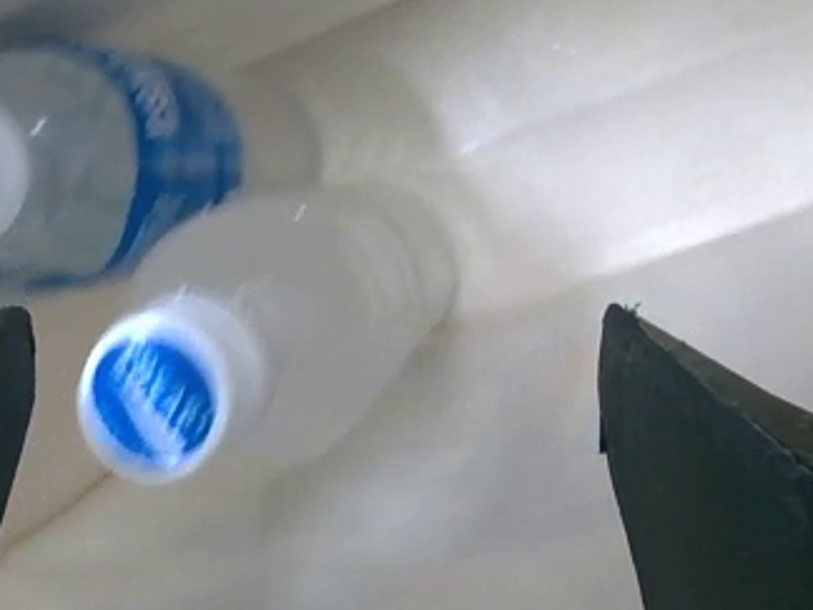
Quick check: how far is the Pocari Sweat bottle cap seen at (179, 375) from the blue-capped bottle seen at (56, 161)? In cm, please.
Answer: 6.5 centimeters
How wide is the Pocari Sweat bottle cap seen at (179, 375), so I know how far to open the claw? In cm, please.
Answer: 3.6 centimeters
Quick one: the Pocari Sweat bottle cap seen at (179, 375) or the blue-capped bottle seen at (56, 161), which is farther out from the camera?
Answer: The blue-capped bottle
